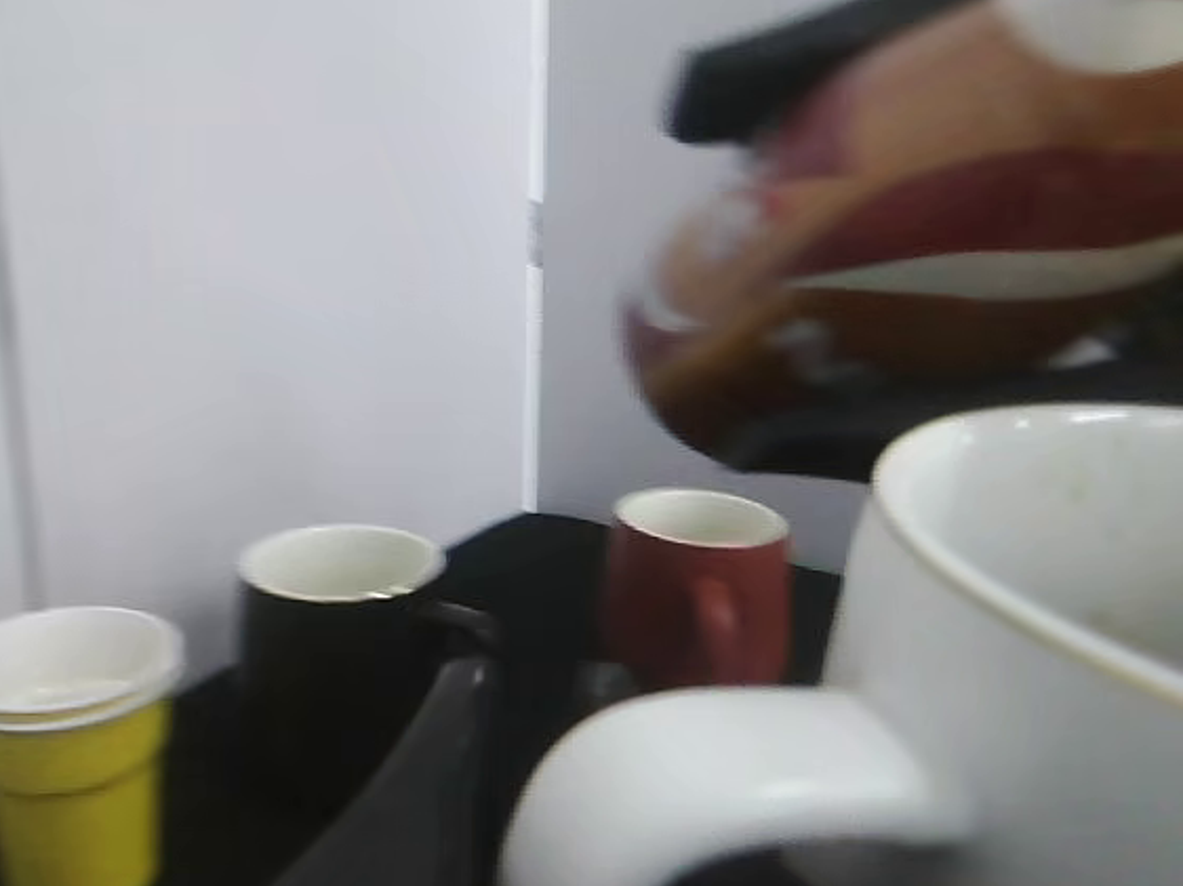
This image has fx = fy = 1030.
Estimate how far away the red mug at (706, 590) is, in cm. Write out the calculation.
Actual size ~ 9.4 cm
Endpoints: (603, 590), (792, 590)
Size in the image = 792 - 603 = 189 px
Depth = focal length * actual size / size in the image = 1030 * 9.4 / 189 = 51.2 cm
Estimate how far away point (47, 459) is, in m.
0.416
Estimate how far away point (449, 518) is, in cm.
69.8
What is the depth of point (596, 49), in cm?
70.9
